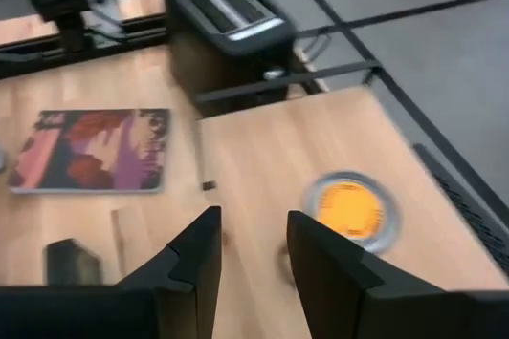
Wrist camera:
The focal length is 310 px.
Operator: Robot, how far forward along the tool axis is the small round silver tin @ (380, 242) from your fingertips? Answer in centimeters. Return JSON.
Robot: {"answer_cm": 12.3}
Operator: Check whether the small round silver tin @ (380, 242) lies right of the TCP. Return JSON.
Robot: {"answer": true}
